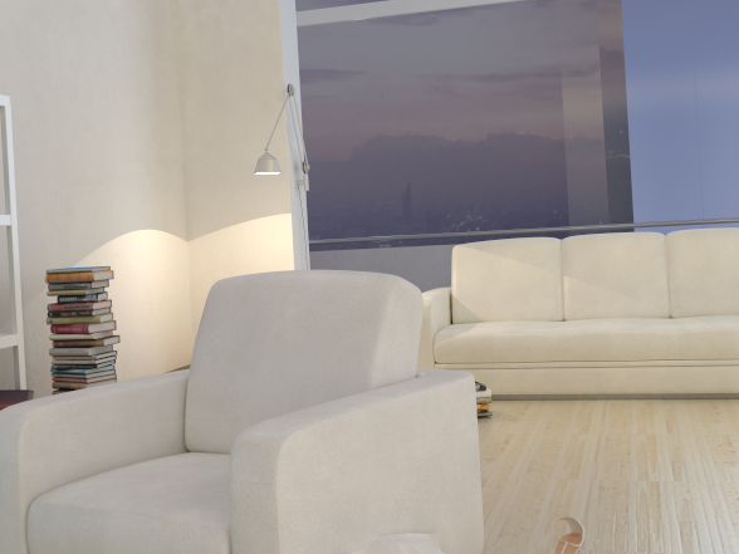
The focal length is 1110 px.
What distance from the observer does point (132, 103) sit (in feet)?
20.9

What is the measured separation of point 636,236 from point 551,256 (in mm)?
489

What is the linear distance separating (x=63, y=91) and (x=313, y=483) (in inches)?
151

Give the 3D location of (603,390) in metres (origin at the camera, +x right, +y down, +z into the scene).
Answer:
(1.21, 0.59, 5.98)

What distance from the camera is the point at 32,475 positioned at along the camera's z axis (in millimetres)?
2644

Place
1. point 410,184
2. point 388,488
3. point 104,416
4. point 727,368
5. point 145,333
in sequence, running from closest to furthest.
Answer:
1. point 388,488
2. point 104,416
3. point 727,368
4. point 145,333
5. point 410,184

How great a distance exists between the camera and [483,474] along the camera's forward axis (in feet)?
14.3

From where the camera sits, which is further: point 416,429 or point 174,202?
point 174,202

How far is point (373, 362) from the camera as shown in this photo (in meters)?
2.76

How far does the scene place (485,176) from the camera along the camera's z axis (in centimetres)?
1506

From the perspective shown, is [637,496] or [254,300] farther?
[637,496]

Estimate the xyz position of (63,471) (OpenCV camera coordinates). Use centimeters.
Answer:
(-76, 48, 272)

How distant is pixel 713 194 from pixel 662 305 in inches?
107

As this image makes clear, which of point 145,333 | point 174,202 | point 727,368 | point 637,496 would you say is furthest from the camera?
point 174,202

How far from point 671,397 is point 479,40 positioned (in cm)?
980

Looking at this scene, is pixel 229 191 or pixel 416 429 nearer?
pixel 416 429

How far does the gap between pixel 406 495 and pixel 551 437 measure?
2.57 meters

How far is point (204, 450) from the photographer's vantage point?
3030 mm

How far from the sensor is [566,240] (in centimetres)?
668

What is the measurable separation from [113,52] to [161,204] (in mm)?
1017

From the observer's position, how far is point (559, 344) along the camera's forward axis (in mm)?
6017

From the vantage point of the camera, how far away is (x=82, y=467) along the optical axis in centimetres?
278

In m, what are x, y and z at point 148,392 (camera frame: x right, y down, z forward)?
(-0.59, 0.31, 2.98)
